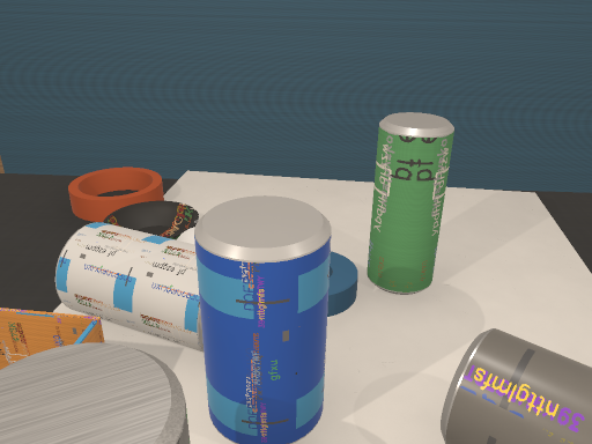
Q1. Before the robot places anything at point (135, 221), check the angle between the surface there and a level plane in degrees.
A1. about 45°

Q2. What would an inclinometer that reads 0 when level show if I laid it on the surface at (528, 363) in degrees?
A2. about 8°

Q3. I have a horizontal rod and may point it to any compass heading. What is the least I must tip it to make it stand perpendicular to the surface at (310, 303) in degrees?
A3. about 0°

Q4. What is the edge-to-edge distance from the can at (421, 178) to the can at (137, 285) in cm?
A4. about 10 centimetres

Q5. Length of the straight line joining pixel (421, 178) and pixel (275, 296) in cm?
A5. about 18 centimetres

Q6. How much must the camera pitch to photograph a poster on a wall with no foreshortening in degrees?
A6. about 26°

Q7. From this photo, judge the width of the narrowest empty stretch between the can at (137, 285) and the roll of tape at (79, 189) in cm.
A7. about 12 centimetres

